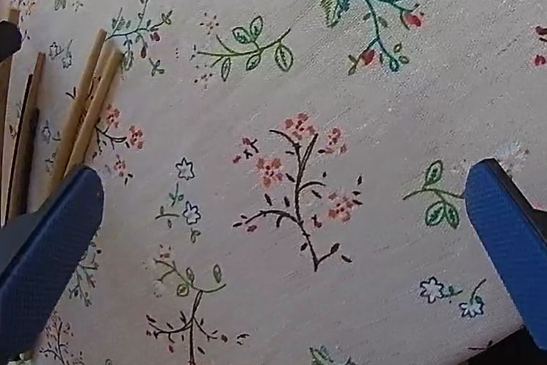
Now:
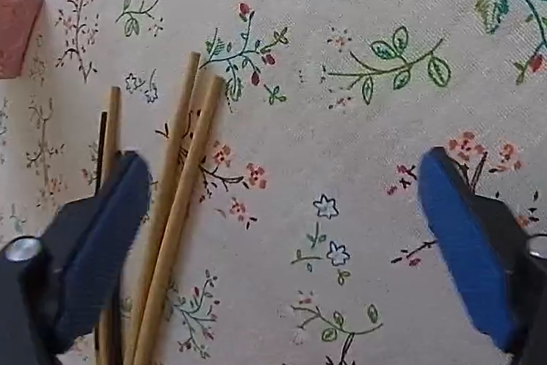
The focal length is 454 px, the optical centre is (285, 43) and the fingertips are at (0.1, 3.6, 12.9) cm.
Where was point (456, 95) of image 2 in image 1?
[295, 79]
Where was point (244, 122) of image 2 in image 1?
[132, 89]
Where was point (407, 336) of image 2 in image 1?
[245, 300]
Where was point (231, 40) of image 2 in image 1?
[130, 19]
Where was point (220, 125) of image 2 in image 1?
[114, 91]
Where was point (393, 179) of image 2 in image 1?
[239, 149]
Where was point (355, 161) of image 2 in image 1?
[210, 130]
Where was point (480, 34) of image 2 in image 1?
[322, 27]
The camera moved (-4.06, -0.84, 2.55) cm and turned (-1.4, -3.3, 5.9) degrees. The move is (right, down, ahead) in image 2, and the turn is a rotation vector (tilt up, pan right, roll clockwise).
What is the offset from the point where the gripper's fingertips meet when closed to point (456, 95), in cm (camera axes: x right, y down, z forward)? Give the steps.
In image 1: (295, 79)
Lens distortion: small
Corrected for the turn = (295, 79) rotated by (1.4, 3.3, -5.9) degrees = (324, 65)
Shift in x = 324 - 456 = -132 px
Pixels from centre = 324 - 285 = 39 px
Depth = (focal length * move right - pixels from centre * move ahead) / shift = (454 * (-4.06) - 39 * 2.55) / (-132) = (-1843.24 - 99.45) / (-132) = -1942.69 / (-132) = 14.7 cm
Right of the camera ~ 5.9 cm
Down from the camera ~ 1.8 cm
From the fingertips = (right, down, depth) - fingertips = (5.9, 1.8, 14.7) - (0.1, 3.6, 12.9) = (5.8, -1.8, 1.8) cm
Would closing now pinch that exact spot? no
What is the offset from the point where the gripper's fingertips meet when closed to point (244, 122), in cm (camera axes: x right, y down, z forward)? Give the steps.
In image 1: (132, 89)
Lens distortion: too large to triangulate
Depth ~ 17.9 cm
Right of the camera = (x - centre x) * depth / focal length = (244 - 285) * 17.9 / 454 = -1.6 cm
Down from the camera = (y - centre y) * depth / focal length = (122 - 43) * 17.9 / 454 = 3.1 cm
From the fingertips = (right, down, depth) - fingertips = (-1.6, 3.1, 17.9) - (0.1, 3.6, 12.9) = (-1.7, -0.5, 5.0) cm
Would closing now pinch that exact spot? no
